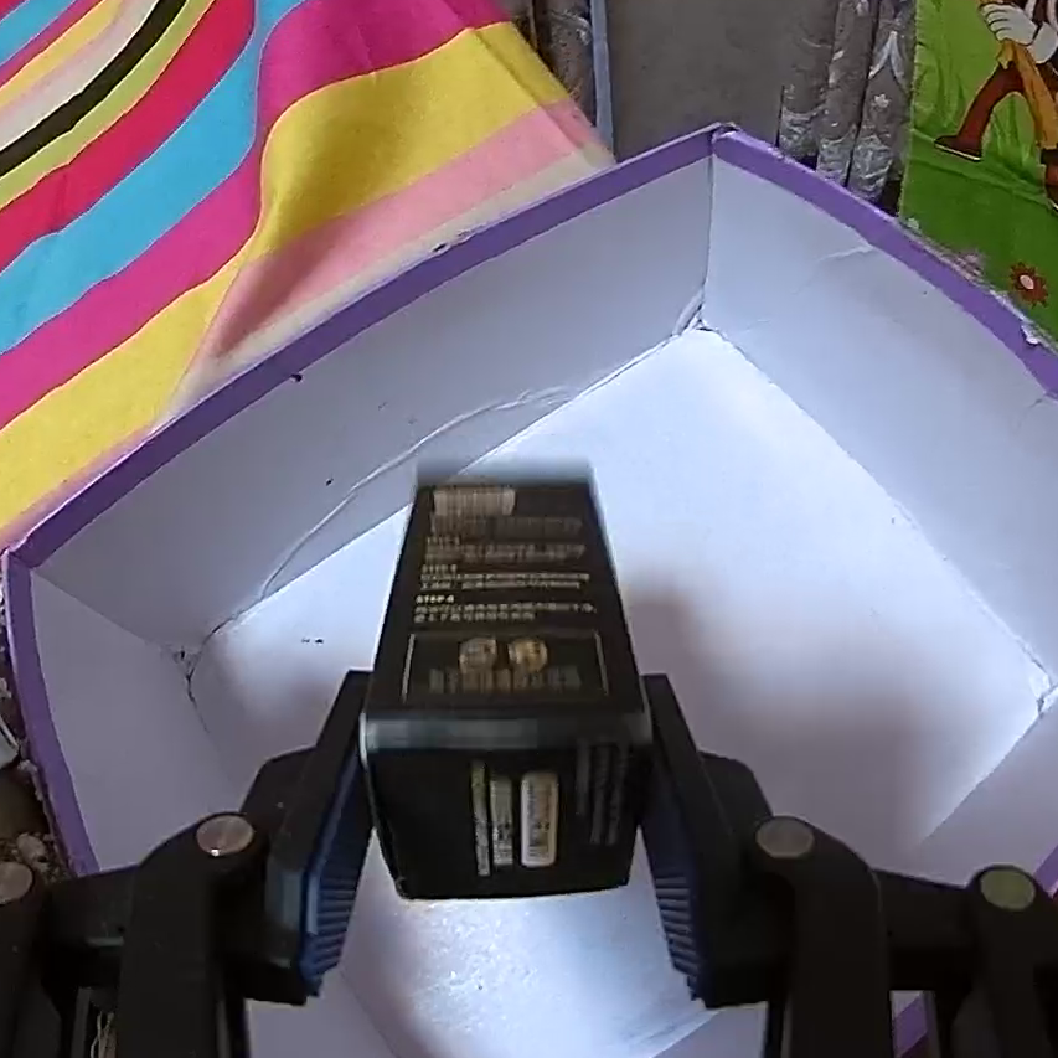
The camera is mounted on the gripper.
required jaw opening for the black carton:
1.4 inches
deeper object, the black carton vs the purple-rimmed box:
the purple-rimmed box
